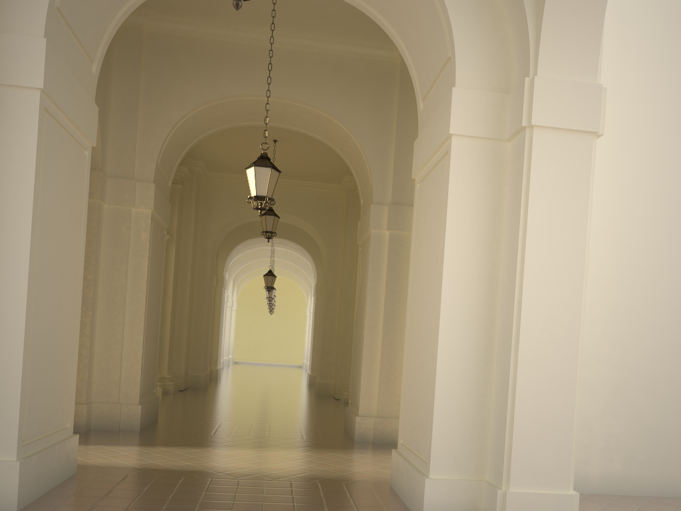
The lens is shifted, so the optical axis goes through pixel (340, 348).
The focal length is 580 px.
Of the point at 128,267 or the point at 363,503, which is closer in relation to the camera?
the point at 363,503

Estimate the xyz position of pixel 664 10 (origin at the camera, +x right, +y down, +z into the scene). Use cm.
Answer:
(392, -410, 706)

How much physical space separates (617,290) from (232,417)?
24.9 feet

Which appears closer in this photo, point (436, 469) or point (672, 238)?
point (436, 469)

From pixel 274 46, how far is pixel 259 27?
14.5 inches

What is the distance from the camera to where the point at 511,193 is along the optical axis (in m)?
5.28

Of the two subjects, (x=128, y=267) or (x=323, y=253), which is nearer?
(x=128, y=267)

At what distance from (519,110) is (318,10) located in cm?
512

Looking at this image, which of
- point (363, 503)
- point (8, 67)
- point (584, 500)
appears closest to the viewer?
point (8, 67)

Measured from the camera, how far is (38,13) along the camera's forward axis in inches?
194

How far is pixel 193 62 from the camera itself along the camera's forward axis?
9.46 meters

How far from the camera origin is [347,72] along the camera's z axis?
9748 millimetres

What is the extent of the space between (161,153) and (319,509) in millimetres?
6809

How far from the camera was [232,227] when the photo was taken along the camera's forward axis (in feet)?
62.4

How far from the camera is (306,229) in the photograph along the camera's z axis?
63.1ft

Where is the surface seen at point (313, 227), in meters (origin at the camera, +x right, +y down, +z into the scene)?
(-0.84, -3.79, 18.20)

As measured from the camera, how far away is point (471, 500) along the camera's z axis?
5.35m

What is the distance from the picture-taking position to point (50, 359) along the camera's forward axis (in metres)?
5.57

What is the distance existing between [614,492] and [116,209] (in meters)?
8.23

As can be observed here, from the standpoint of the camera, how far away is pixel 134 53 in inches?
365

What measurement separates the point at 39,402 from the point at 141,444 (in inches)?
118

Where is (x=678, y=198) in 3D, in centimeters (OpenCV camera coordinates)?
(412, -183, 711)

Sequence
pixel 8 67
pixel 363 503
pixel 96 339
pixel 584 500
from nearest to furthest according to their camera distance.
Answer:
1. pixel 8 67
2. pixel 363 503
3. pixel 584 500
4. pixel 96 339
